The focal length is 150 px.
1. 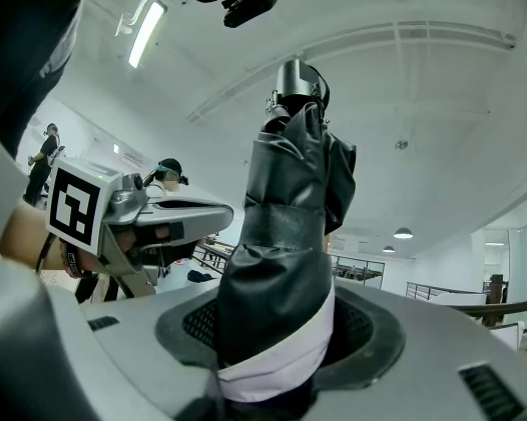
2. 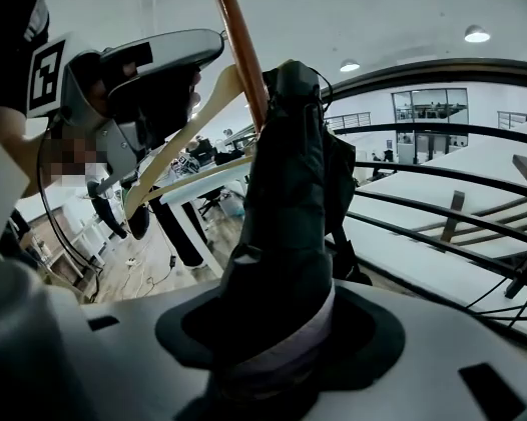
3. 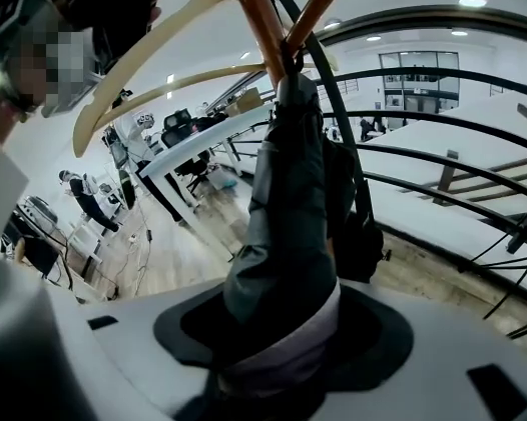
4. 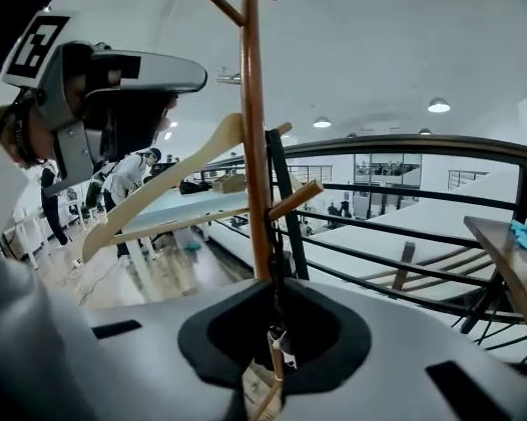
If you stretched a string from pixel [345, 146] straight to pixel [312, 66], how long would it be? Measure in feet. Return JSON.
{"estimate_ft": 12.0}
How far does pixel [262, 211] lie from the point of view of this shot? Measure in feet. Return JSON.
{"estimate_ft": 0.7}
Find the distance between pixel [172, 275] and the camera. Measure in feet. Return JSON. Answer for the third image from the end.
{"estimate_ft": 4.1}
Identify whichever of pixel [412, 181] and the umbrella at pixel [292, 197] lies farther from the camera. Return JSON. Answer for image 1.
{"estimate": "pixel [412, 181]"}
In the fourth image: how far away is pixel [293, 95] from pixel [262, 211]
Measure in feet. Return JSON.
{"estimate_ft": 15.6}
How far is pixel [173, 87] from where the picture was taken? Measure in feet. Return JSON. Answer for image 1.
{"estimate_ft": 7.0}
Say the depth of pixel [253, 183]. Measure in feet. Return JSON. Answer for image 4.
{"estimate_ft": 0.7}
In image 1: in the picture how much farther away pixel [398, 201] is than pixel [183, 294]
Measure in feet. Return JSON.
{"estimate_ft": 10.9}
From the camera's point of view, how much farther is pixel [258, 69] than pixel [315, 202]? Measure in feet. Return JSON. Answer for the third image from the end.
{"estimate_ft": 0.3}
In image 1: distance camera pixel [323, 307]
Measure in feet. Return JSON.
{"estimate_ft": 0.2}
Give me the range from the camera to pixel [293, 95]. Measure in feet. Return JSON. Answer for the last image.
{"estimate_ft": 11.7}
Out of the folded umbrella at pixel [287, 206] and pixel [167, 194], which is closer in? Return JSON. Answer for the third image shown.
{"estimate": "folded umbrella at pixel [287, 206]"}
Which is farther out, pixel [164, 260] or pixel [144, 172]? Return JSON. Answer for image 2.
{"estimate": "pixel [164, 260]"}
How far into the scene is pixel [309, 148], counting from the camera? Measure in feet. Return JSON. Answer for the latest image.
{"estimate_ft": 2.4}
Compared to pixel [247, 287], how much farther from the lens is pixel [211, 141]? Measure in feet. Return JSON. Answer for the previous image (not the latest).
{"estimate_ft": 1.9}
